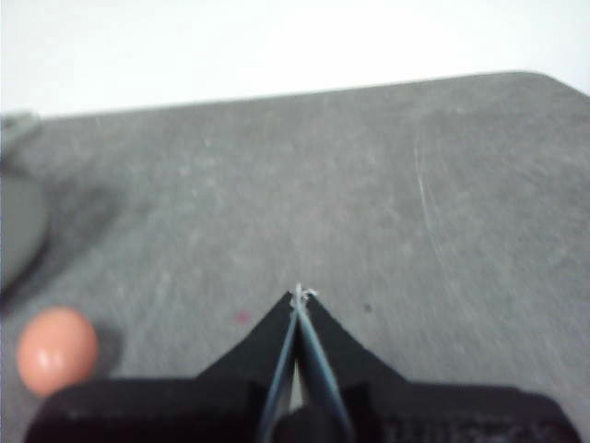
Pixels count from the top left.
Pick the farther one: the spot at pixel x=79, y=321 or the spot at pixel x=207, y=248.
A) the spot at pixel x=207, y=248 B) the spot at pixel x=79, y=321
Answer: A
Pick the farther one: the spot at pixel x=566, y=46 or the spot at pixel x=13, y=214.
A) the spot at pixel x=566, y=46 B) the spot at pixel x=13, y=214
Answer: A
Pick the farther one: the spot at pixel x=474, y=116 or the spot at pixel x=13, y=265.
A) the spot at pixel x=13, y=265 B) the spot at pixel x=474, y=116
Answer: B
please estimate depth for the spot at pixel x=361, y=421
Round it.
Answer: 6 cm
Taking depth into account, what's the distance between the spot at pixel x=79, y=321 and the spot at pixel x=361, y=421?
A) 6 cm B) 52 cm C) 13 cm D) 26 cm
Answer: D
Tell me the distance between the spot at pixel x=13, y=214 and the spot at pixel x=566, y=46.
A) 82 cm B) 123 cm
Answer: A
